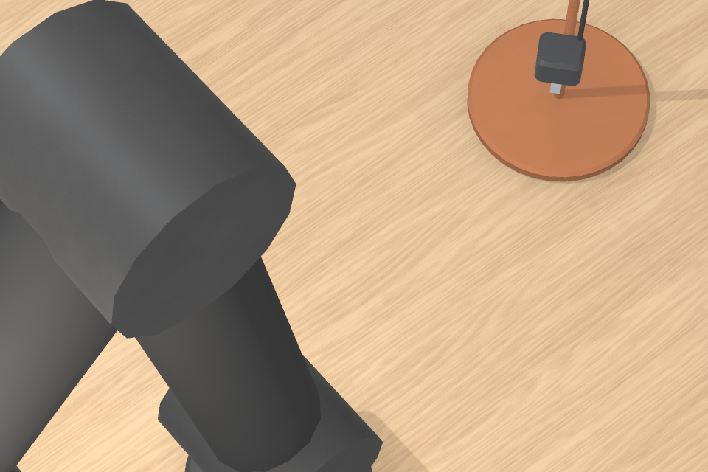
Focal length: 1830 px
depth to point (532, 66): 1.5 meters
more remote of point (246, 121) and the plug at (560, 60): point (246, 121)
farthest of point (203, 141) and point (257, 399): point (257, 399)
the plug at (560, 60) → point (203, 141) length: 0.4 meters
